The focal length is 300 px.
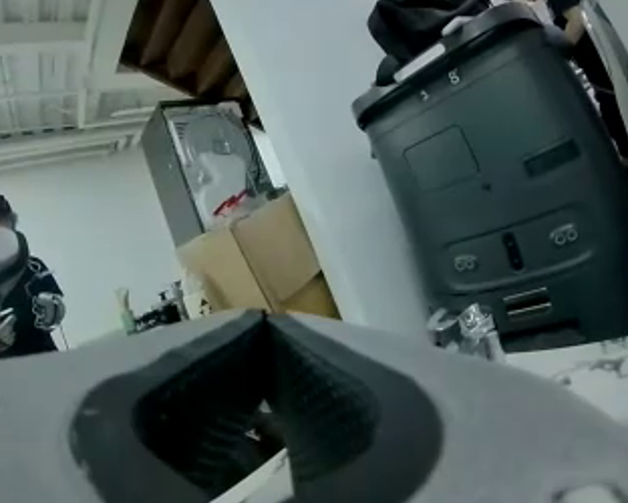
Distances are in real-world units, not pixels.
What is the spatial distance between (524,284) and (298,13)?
4.077 ft

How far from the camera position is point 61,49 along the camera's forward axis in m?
1.29

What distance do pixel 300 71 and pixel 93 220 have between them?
2.89 meters

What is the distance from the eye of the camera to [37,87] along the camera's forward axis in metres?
1.66

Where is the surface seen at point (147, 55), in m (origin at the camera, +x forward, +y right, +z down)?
(1.761, -1.258, -1.449)

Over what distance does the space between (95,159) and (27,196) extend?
0.85 meters

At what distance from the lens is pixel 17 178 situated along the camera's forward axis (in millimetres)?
2203

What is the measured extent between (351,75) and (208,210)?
0.99 m

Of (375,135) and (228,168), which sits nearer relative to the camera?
(375,135)

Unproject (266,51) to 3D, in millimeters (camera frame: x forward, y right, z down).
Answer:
(844, -142, -651)

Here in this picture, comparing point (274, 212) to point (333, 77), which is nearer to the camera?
point (274, 212)

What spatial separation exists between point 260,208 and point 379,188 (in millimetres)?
450

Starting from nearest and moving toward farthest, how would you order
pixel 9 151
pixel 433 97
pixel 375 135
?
pixel 433 97, pixel 375 135, pixel 9 151

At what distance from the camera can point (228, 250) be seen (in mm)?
871

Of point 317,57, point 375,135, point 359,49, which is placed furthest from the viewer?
point 359,49

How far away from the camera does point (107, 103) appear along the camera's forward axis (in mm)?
2176

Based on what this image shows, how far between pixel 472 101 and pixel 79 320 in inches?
133.59

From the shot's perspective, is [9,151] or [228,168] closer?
[228,168]

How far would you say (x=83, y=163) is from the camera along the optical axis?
2.65 meters

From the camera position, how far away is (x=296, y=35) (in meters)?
0.97

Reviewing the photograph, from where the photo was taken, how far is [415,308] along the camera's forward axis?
109.4 centimetres

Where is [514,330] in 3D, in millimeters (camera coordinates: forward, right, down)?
(702, 472, 207)

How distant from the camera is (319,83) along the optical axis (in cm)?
98.3
